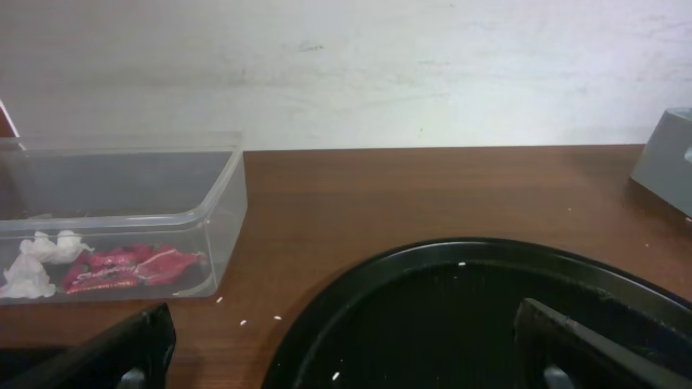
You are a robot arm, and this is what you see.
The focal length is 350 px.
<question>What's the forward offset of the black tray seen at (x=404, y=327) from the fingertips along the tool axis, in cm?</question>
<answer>~14.2 centimetres</answer>
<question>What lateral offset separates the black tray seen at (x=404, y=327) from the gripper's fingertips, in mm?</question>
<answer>48 millimetres right</answer>
